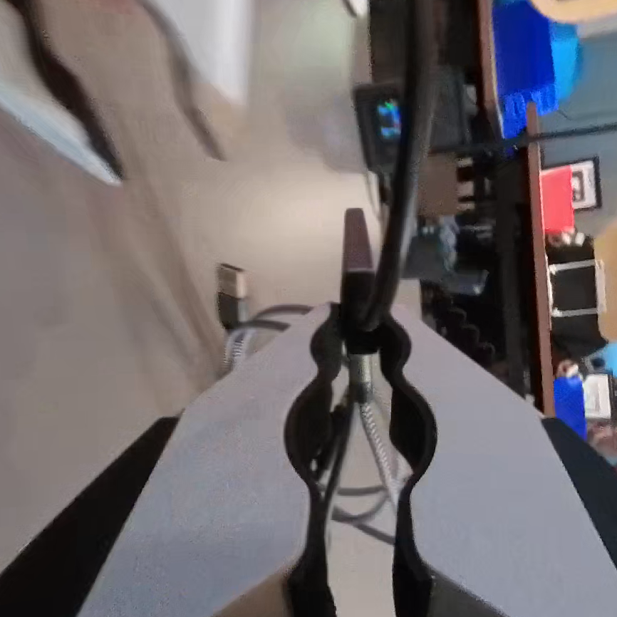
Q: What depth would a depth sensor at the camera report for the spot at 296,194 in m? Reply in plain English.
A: Maybe 0.383 metres.
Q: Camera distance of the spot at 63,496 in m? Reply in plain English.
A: About 0.186 metres from the camera.
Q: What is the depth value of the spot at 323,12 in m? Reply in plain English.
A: Somewhere near 0.462 metres.
